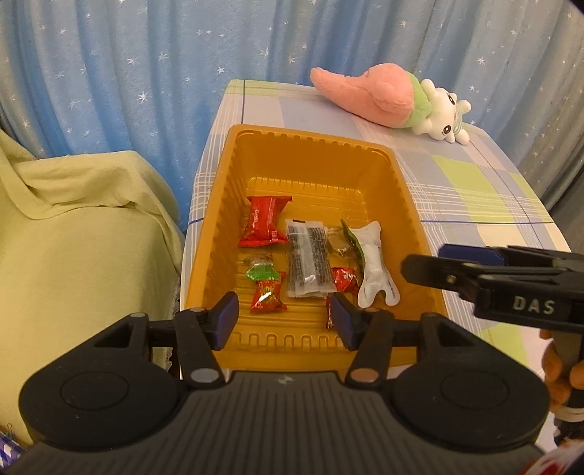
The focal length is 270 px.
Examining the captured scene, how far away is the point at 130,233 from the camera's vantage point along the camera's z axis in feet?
2.22

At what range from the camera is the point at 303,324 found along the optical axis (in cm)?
24.7

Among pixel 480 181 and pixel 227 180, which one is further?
pixel 480 181

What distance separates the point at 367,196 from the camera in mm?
355

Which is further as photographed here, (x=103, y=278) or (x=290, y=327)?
(x=103, y=278)

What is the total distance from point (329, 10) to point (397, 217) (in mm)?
565

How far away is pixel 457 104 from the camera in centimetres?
51.7

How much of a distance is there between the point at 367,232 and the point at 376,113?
0.30 metres

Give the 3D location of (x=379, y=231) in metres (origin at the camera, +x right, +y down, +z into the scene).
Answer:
(0.109, 0.000, 0.302)

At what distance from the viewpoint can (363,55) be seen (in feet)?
2.03

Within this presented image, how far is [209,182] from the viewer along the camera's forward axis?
0.34 meters

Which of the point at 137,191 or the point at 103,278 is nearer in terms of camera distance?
the point at 103,278

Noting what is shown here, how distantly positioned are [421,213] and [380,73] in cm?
29.3

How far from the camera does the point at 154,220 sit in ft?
2.42

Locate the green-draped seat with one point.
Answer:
[73, 238]

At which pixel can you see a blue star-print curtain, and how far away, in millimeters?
[128, 73], 539 millimeters

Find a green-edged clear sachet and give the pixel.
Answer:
(341, 243)

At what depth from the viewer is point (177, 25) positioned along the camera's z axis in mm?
483

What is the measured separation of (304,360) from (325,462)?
0.14m

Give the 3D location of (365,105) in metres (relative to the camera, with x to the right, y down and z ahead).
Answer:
(0.159, -0.246, 0.477)
